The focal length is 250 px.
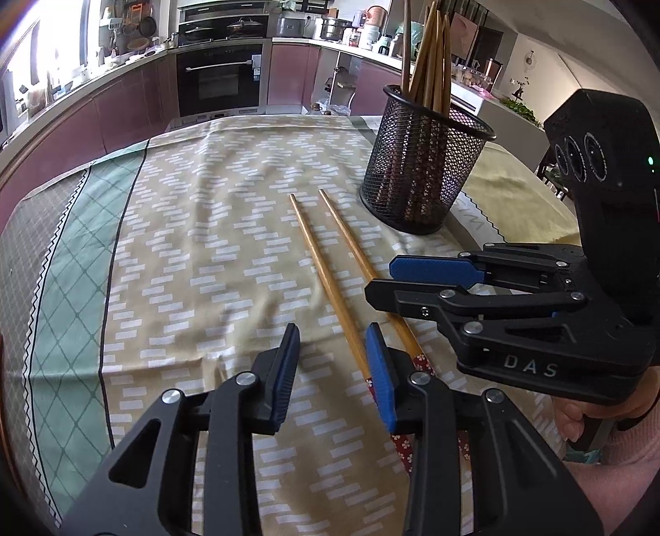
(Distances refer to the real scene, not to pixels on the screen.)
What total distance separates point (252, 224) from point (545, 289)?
0.634ft

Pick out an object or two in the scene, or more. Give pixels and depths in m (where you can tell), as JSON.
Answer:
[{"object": "patterned tablecloth", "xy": [198, 248], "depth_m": 0.153}, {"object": "black mesh holder", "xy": [421, 173]}]

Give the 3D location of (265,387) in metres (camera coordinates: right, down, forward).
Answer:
(-0.023, 0.041, 0.077)

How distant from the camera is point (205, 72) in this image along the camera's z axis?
58.24 inches

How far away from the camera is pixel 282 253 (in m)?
0.163

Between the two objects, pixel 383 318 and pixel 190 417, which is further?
pixel 383 318

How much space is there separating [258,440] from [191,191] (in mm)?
190

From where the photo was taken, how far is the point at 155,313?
120 millimetres

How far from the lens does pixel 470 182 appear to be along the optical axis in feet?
0.919

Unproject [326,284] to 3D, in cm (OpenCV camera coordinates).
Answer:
(-0.3, 1.1, 15.2)

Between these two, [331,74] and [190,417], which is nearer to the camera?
[190,417]

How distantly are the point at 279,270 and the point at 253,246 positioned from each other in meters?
0.026

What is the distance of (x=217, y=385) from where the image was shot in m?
0.105

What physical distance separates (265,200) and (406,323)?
0.454 feet

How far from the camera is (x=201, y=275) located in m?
0.142

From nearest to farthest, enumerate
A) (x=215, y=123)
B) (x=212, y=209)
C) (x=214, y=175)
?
(x=212, y=209) → (x=214, y=175) → (x=215, y=123)

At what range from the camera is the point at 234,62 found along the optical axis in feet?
4.968

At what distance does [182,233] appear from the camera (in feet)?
0.518
